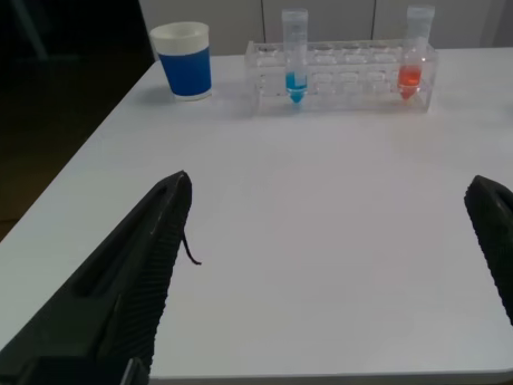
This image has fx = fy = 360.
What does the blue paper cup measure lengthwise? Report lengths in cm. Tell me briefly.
Estimated 10.8 cm.

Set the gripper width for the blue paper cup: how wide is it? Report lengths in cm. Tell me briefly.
About 6.2 cm, judging by the image.

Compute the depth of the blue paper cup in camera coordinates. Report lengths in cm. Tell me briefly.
It's 45.8 cm away.

